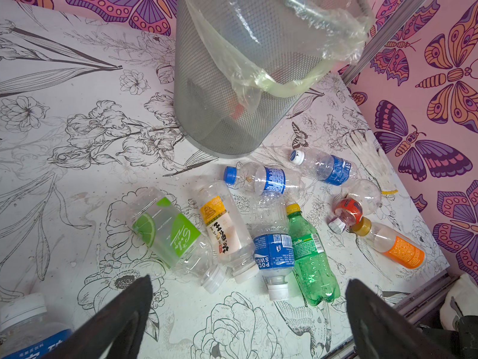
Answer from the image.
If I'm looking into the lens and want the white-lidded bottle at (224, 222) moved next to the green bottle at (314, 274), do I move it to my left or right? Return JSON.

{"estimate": "left"}

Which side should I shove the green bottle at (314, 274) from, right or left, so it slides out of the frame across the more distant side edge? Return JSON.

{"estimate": "right"}

